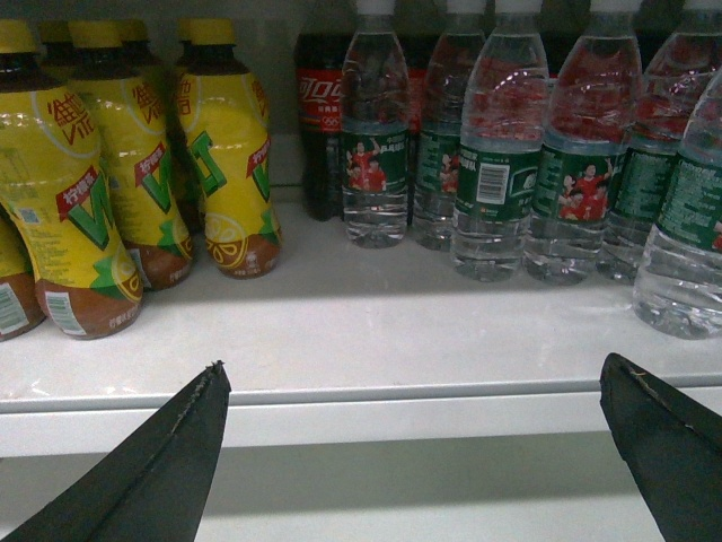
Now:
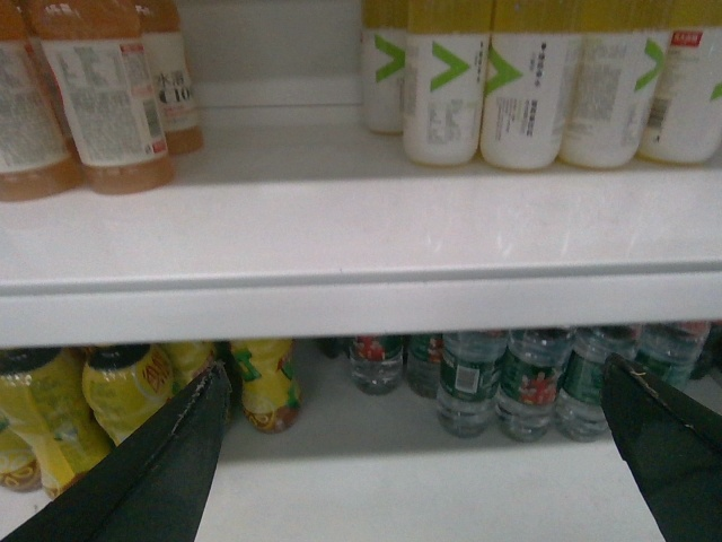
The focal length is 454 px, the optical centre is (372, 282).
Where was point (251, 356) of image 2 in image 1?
[211, 145]
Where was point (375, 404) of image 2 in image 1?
[373, 257]
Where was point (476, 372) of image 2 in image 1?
[505, 170]
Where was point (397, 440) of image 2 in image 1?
[401, 285]
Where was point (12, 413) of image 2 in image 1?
out of view
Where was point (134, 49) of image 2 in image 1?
out of view
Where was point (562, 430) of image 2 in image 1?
[611, 273]
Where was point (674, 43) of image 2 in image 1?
out of view
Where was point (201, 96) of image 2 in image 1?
out of view
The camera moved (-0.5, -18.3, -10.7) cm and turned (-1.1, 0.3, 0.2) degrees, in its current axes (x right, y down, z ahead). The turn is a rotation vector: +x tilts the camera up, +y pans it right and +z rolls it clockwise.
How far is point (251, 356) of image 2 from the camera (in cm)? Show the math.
Match in image 1: (211, 145)
Lens distortion: small
With the camera's turn undone = (211, 145) rotated by (1.1, -0.3, -0.2) degrees = (207, 136)
Disparity in y = 136 - 356 = -220 px
Pixels from centre = 136 - 282 = -146 px
Depth = (focal length * move down - pixels from centre * move ahead) / disparity = (454 * (-18.3) - (-146) * (-10.7)) / (-220) = (-8308.2 - 1562.2) / (-220) = -9870.4 / (-220) = 44.9 cm
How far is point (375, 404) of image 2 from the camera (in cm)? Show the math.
Match in image 1: (373, 257)
Lens distortion: small
With the camera's turn undone = (373, 257) rotated by (1.1, -0.3, -0.2) degrees = (371, 248)
Disparity in y = 248 - 404 = -156 px
Pixels from centre = 248 - 282 = -34 px
Depth = (focal length * move down - pixels from centre * move ahead) / disparity = (454 * (-18.3) - (-34) * (-10.7)) / (-156) = (-8308.2 - 363.8) / (-156) = -8672 / (-156) = 55.6 cm
